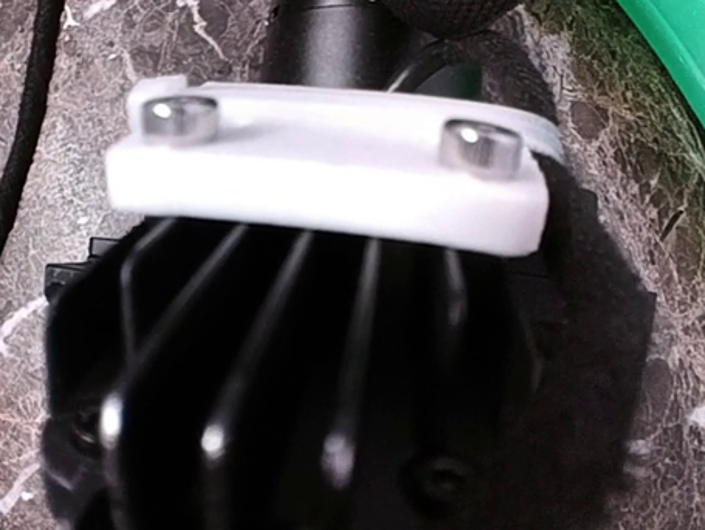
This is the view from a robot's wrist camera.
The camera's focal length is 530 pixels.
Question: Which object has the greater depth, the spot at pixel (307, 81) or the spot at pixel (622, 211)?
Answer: The spot at pixel (622, 211)

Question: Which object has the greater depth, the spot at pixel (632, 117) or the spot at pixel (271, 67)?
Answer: The spot at pixel (632, 117)

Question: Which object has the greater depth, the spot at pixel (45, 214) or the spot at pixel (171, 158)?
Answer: The spot at pixel (45, 214)

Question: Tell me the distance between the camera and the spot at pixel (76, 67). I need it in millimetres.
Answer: Approximately 187 millimeters

